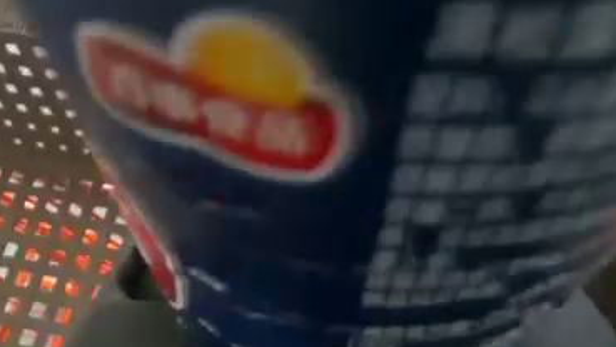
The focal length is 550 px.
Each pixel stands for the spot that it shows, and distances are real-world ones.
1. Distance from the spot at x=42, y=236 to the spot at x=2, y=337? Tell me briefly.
Around 4.4 cm, point to point.
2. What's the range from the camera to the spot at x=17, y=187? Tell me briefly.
Roughly 24.1 cm from the viewpoint.
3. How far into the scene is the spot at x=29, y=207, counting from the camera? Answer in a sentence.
The depth is 23.7 cm.
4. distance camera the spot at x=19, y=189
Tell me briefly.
24.1 cm from the camera.
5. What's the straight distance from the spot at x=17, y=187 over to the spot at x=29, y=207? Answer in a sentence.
They're about 1.2 cm apart.
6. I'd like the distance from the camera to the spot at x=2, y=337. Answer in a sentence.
I'd estimate 21.2 cm.
